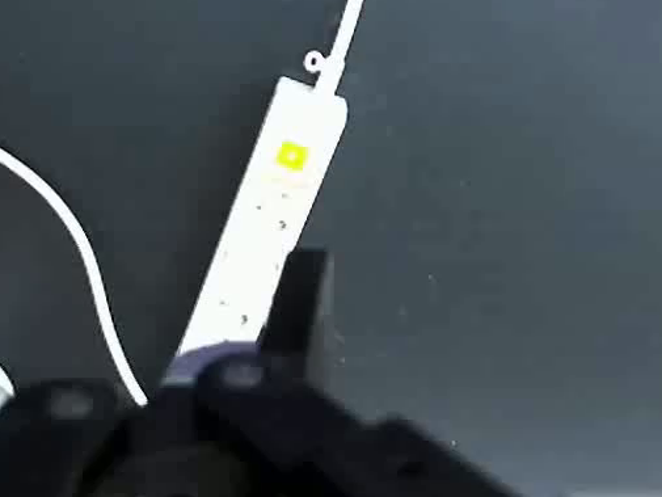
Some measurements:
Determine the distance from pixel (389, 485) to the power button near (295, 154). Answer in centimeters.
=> 57.0
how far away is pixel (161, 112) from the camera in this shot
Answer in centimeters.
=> 67.6
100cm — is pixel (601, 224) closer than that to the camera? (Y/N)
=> Y
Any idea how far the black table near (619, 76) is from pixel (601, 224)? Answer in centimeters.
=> 11.7
